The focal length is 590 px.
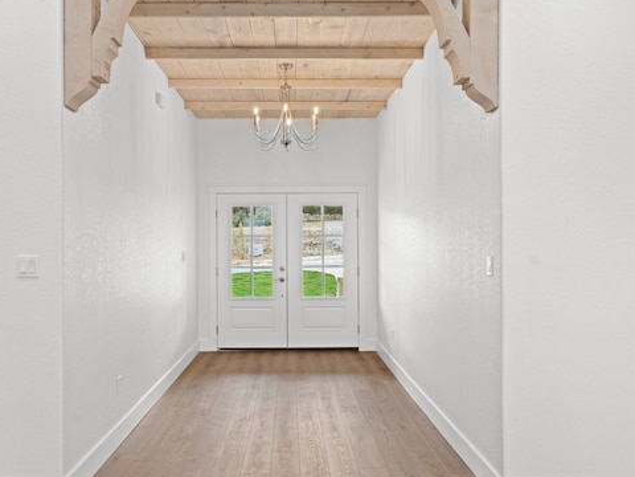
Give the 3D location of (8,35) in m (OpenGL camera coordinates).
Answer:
(-1.53, 1.01, -2.85)

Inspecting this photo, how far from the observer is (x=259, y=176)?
7319 mm

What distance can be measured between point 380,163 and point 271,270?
6.14ft

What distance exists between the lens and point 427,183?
459 cm

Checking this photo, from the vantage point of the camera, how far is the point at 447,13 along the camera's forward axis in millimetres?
2943

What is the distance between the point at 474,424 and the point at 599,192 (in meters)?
1.44

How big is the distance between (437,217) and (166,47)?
8.32ft

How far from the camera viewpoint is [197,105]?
649cm

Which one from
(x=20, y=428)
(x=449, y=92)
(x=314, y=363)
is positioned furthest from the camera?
(x=314, y=363)

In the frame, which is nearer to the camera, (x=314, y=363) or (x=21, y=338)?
(x=21, y=338)

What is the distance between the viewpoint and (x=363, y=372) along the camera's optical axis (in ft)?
19.8

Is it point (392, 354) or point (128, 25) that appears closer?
point (128, 25)

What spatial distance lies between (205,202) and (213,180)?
28 centimetres

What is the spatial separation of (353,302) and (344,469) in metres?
4.06

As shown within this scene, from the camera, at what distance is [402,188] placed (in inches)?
221

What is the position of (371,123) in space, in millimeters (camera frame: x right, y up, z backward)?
(662, 1423, -7394)

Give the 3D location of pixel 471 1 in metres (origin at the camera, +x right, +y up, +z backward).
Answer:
(0.76, 1.17, -2.96)

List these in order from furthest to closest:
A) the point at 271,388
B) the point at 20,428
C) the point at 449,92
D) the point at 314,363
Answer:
the point at 314,363
the point at 271,388
the point at 449,92
the point at 20,428

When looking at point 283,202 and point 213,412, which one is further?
point 283,202

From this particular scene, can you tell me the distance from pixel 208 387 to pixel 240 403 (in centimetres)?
66

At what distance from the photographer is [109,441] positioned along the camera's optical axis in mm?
3547

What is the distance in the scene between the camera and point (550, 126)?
2972 millimetres

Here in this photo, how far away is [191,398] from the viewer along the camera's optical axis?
16.3ft
